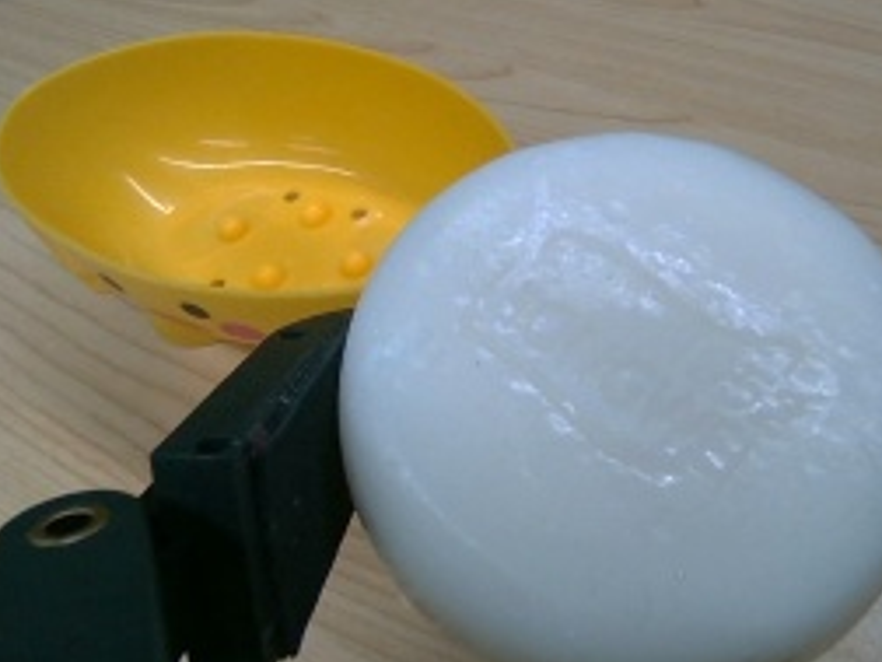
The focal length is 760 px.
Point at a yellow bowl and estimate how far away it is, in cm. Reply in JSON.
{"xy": [222, 162], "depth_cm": 19.6}
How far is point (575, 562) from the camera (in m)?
0.072
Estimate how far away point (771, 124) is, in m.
0.241
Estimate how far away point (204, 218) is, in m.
0.190
